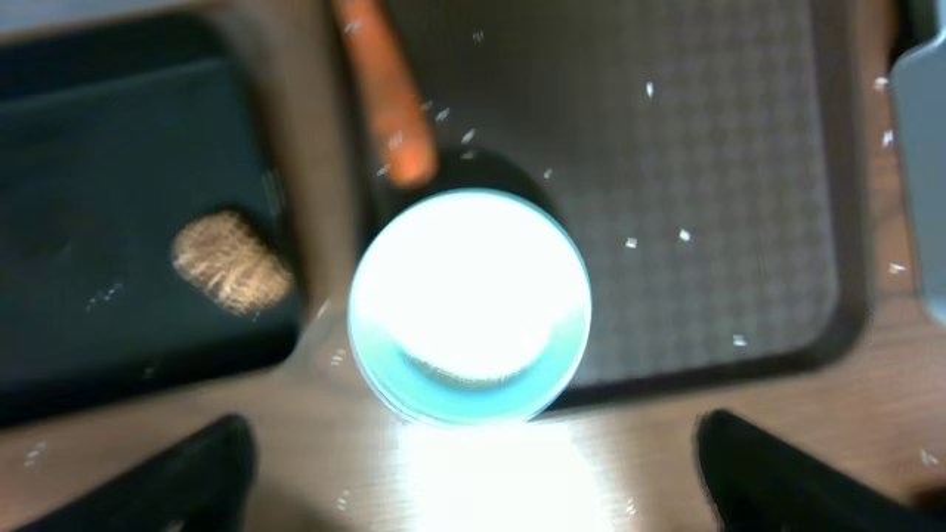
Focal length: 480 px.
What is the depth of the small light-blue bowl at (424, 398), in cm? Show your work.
True size ≈ 12.0 cm
Edge pixels: (349, 307), (590, 307)
Size in the image = 590 - 349 = 241 px
Depth = focal length · true size / size in the image = 480 · 12.0 / 241 = 23.9 cm
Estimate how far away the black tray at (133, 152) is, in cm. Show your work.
True size ≈ 19.9 cm
Edge pixels: (88, 33), (157, 387)
Size in the image = √((157 - 88)² + (387 - 33)²) = 361 px
Depth = focal length · true size / size in the image = 480 · 19.9 / 361 = 26.5 cm
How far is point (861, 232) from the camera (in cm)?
28.7
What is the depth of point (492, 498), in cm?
29.7
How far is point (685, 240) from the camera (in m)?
0.29
